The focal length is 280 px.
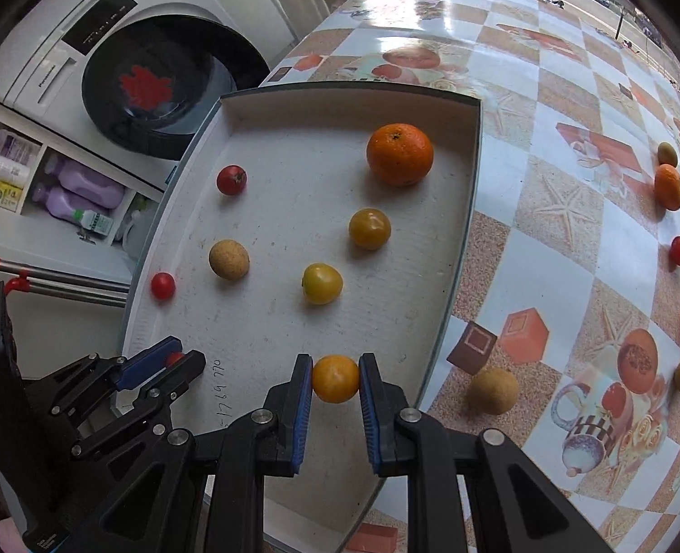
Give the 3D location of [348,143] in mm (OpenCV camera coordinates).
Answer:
(6, -93, 179)

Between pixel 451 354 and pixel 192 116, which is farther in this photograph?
pixel 192 116

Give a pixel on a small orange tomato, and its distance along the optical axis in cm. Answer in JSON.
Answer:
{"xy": [335, 378], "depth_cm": 10.4}

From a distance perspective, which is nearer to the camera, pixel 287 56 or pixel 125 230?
pixel 287 56

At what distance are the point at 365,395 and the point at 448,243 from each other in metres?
0.098

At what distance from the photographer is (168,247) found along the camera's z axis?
0.196 meters

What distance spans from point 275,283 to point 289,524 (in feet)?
0.545

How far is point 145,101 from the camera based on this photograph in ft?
1.323

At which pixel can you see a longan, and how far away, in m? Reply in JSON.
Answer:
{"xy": [495, 390], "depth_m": 0.108}

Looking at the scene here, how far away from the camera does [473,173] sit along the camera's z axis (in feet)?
0.395

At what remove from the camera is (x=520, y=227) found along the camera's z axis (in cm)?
13.9

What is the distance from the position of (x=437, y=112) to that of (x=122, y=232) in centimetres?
96.0

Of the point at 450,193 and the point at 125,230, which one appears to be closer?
the point at 450,193

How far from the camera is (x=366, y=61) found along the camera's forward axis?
0.658 feet

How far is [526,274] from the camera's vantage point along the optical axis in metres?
0.133

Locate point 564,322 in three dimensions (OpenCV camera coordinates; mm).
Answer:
(130, 24, 120)

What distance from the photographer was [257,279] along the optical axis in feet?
0.568

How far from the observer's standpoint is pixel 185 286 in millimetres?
192

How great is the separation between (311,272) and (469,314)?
3.47 inches
